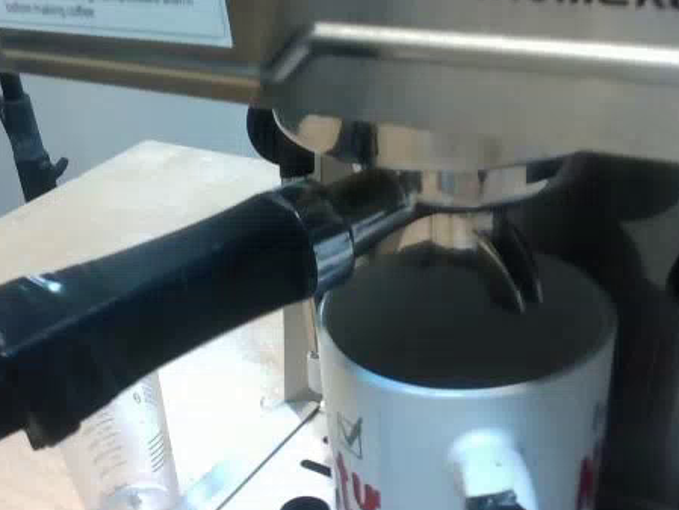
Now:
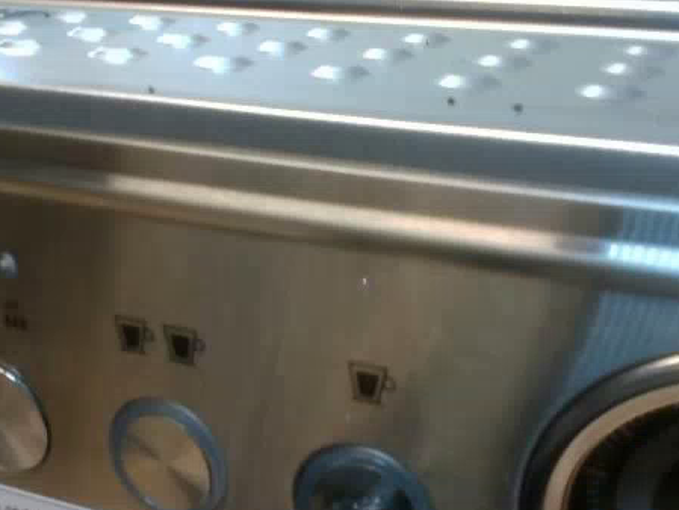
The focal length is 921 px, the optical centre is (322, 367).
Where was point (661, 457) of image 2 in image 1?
out of view
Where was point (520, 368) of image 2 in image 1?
out of view
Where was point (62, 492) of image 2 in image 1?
out of view
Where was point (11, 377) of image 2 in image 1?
out of view
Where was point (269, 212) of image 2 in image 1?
out of view
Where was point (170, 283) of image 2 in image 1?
out of view
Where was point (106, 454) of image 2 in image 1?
out of view
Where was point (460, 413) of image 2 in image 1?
out of view
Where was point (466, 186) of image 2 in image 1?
out of view
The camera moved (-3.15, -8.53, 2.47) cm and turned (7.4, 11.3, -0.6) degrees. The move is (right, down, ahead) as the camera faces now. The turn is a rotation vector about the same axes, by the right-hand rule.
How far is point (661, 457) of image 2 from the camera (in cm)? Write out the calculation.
In image 1: out of view, so can't triangulate
Depth ≈ 10.9 cm
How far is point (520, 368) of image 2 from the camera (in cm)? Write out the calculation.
In image 1: out of view, so can't triangulate
Depth ≈ 10.8 cm
